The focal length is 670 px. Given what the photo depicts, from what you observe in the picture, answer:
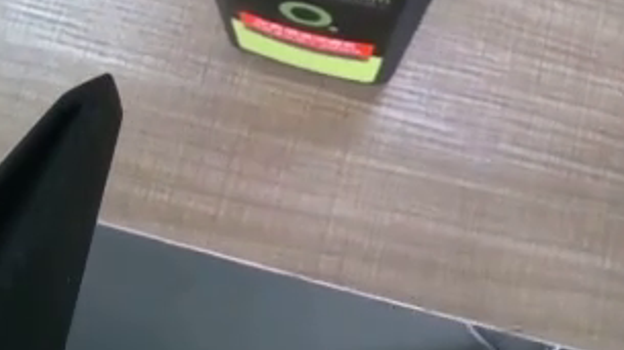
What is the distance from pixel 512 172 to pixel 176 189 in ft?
0.398

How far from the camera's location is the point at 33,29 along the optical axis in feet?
0.803

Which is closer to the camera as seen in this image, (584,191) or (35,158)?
(35,158)

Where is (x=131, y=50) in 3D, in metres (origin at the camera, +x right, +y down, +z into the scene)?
(-0.067, -0.046, 0.245)

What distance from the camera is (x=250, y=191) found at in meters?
0.240

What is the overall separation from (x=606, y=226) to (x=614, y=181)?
1.7cm

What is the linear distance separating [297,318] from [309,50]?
74.2 cm

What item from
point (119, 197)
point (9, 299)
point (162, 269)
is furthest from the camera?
point (162, 269)

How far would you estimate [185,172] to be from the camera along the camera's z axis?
0.240 m

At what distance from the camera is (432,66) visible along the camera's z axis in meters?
0.249

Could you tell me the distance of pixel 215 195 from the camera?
0.240 m

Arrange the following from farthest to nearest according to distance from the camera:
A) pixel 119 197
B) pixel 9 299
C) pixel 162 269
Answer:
pixel 162 269 > pixel 119 197 > pixel 9 299

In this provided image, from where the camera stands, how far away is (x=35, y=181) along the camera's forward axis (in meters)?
0.093

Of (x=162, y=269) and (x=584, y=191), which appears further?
(x=162, y=269)

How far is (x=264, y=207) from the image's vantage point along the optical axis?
0.786ft

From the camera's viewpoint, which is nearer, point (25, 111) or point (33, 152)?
point (33, 152)

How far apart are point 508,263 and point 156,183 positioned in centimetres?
12.8

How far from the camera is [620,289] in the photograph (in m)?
0.241

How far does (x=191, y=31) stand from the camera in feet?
0.810

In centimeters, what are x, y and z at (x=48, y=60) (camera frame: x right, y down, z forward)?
(-9.7, -4.2, 24.4)

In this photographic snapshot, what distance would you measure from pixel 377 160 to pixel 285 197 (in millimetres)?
36

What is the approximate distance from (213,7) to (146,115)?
48mm

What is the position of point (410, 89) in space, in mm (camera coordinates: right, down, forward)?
(36, -32, 247)
